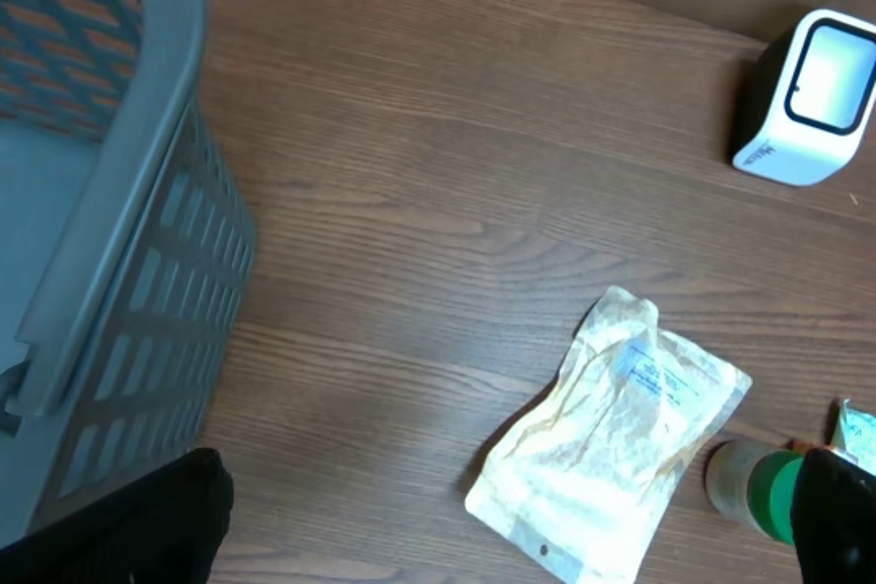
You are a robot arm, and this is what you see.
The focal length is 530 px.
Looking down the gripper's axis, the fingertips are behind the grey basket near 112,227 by 3.1 inches.
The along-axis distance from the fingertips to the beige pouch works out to 9.6 inches.
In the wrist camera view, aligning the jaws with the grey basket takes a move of 4.4 inches to the left and 0.8 inches up.
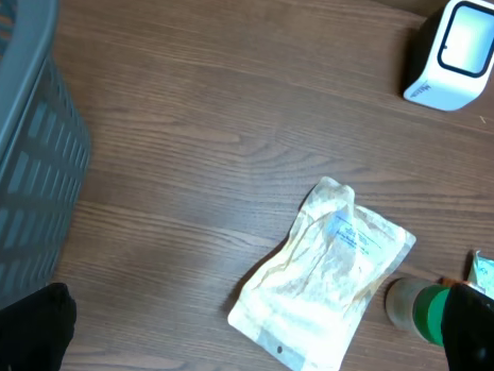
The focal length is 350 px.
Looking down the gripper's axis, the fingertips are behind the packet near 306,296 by 9.5 inches.
